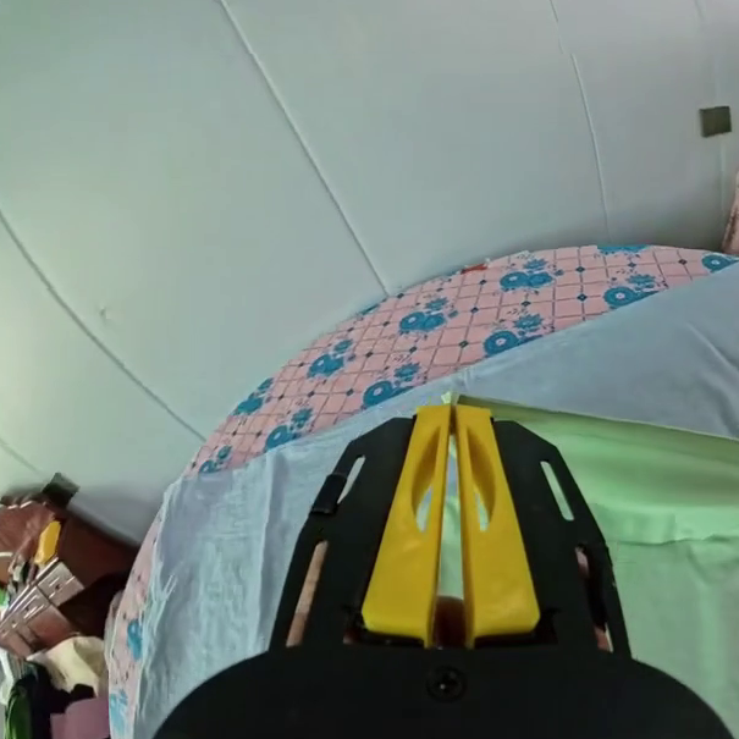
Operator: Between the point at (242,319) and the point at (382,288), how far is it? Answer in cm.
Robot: The actual distance between the point at (382,288) and the point at (242,319) is close to 36.5 cm.
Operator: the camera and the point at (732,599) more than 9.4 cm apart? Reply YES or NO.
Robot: YES
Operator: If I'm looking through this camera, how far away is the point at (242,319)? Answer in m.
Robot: The point at (242,319) lies at roughly 0.868 m from the camera.
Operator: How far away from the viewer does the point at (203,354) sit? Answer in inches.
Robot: Measured from the camera, the point at (203,354) is 35.2 in away.
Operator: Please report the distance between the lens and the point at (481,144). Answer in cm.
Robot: From the lens, the point at (481,144) is about 72.2 cm away.
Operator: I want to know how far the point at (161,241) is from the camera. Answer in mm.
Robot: From the lens, the point at (161,241) is about 722 mm away.
